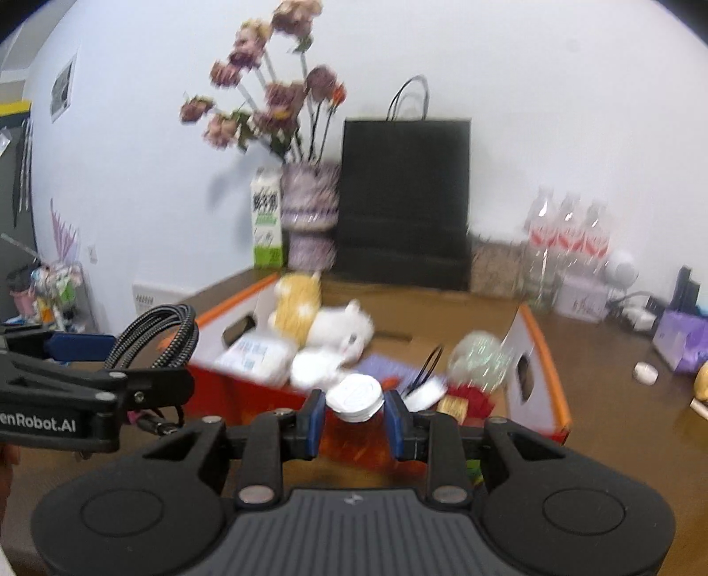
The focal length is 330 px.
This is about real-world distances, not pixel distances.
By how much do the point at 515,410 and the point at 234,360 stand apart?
0.268m

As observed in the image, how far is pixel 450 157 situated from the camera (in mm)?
514

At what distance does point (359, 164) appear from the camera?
0.585 metres

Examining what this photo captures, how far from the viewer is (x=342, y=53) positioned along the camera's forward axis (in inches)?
22.67

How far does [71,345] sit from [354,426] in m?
0.202

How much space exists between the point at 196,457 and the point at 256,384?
0.159m

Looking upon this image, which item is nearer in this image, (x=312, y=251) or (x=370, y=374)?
(x=370, y=374)

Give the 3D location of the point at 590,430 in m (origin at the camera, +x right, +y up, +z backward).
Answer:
(0.237, -0.110, -0.256)

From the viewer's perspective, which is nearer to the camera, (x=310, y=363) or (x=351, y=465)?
(x=351, y=465)

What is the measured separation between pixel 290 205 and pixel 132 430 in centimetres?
53.6

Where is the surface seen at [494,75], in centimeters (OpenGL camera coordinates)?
(28.8, 50.4, -49.6)

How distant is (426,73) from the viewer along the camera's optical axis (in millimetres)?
543

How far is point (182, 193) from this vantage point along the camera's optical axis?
894 mm

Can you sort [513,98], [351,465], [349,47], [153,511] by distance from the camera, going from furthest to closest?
[349,47] > [513,98] > [351,465] > [153,511]

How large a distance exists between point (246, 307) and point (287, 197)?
370mm

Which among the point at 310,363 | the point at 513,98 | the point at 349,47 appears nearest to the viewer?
the point at 310,363

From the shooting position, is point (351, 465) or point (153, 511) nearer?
point (153, 511)

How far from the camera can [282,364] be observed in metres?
0.307

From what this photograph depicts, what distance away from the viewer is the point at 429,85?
555mm

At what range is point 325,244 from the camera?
27.29 inches

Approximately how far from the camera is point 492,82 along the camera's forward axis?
50.4 centimetres

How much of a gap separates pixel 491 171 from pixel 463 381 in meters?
0.497

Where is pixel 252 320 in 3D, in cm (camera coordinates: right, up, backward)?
(-12.2, 0.0, -38.3)
